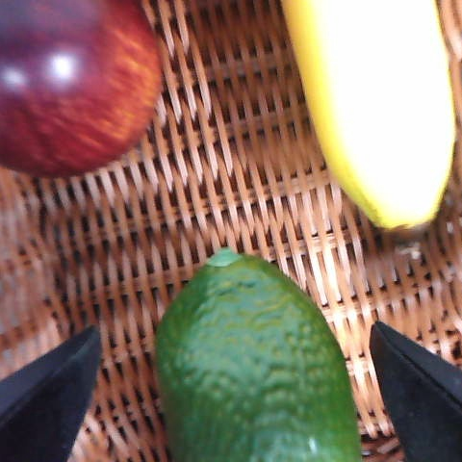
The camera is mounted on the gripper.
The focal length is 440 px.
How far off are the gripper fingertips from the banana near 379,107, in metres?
0.073 m
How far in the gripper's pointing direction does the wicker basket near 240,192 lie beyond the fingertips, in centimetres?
5.0 cm
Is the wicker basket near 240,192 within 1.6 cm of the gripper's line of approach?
No
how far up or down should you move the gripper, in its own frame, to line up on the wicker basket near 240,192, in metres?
0.028 m up
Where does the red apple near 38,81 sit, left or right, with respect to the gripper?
Left
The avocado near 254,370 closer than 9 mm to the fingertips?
No
